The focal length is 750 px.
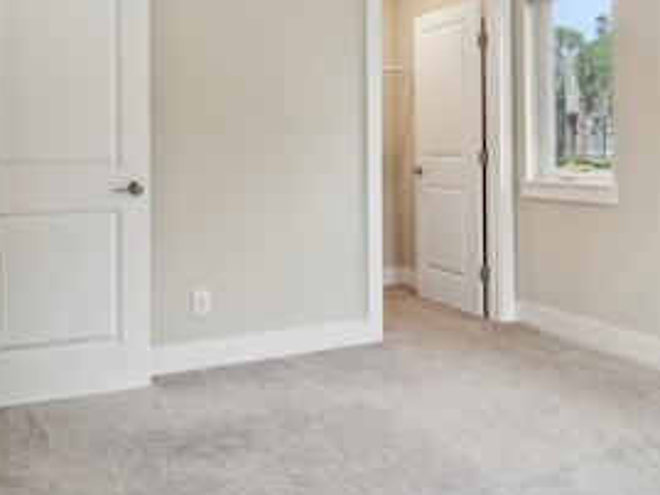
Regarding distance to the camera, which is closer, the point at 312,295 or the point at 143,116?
the point at 143,116

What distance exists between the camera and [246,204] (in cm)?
405

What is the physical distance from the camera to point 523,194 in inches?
180

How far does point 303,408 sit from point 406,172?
122 inches

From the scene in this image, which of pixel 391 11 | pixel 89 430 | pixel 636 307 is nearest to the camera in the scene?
pixel 89 430

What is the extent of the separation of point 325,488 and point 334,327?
5.74 ft

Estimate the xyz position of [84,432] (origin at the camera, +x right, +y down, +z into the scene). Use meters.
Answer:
(-0.94, 0.70, 3.18)

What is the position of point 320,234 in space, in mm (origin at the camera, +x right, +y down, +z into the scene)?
(-40, -89, 4251)

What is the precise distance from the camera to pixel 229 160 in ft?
13.1

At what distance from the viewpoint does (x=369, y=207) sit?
14.3 ft

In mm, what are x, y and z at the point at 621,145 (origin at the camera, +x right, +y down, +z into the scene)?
(1545, -536, 3808)

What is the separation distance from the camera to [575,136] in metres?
4.33

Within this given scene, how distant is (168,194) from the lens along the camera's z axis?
12.7 feet

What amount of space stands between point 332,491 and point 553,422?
101 centimetres

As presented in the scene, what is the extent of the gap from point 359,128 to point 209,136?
2.85ft

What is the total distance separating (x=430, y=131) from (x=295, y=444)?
9.52 ft

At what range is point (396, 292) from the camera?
19.1 feet

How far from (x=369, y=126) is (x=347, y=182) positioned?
35 cm

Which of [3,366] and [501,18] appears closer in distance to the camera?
[3,366]

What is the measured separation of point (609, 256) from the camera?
396 centimetres

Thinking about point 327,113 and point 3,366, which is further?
point 327,113

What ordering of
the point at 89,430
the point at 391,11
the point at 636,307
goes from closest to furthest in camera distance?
the point at 89,430, the point at 636,307, the point at 391,11

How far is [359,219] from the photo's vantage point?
14.3 ft
